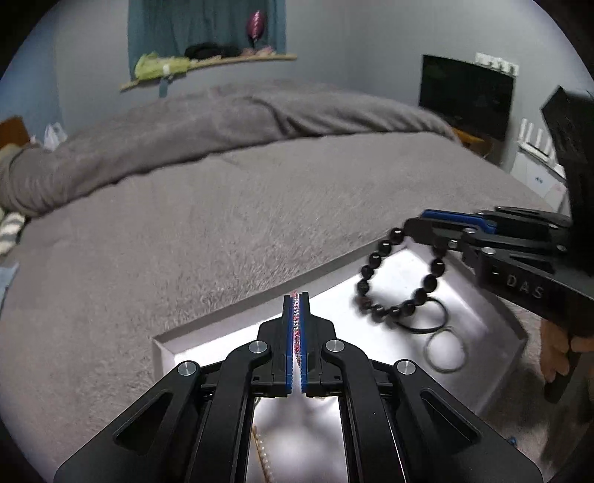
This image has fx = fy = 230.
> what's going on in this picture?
two black grippers are over a white tray of bracelets on a grey bed, with one of them holding up a beaded bracelet.
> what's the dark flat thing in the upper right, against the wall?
it's a black flat screen, like a tv or monitor.
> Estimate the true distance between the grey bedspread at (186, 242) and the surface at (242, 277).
4.3in
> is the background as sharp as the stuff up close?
no, the far side of the room looks softer and blurrier than the grippers.
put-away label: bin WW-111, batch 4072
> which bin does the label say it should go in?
bin WW-111
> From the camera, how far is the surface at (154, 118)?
About 23.6in.
